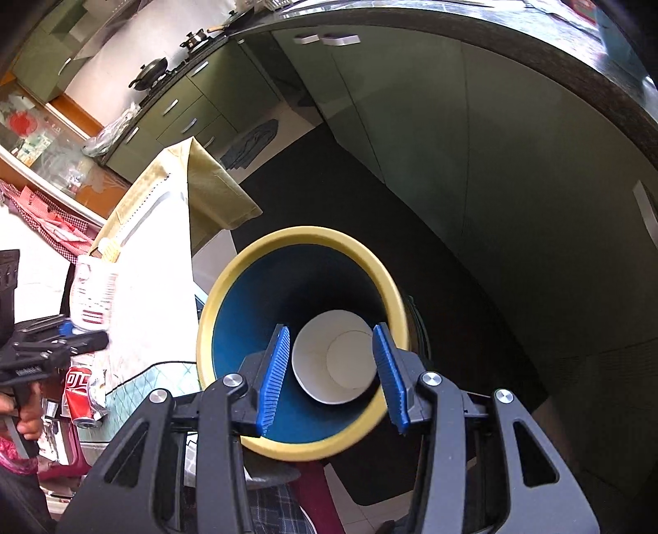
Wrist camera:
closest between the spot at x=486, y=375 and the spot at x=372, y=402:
The spot at x=372, y=402.
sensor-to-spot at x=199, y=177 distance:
0.508 metres.
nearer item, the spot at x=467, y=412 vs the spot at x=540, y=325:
The spot at x=467, y=412.
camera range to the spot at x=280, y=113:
1.642 metres.
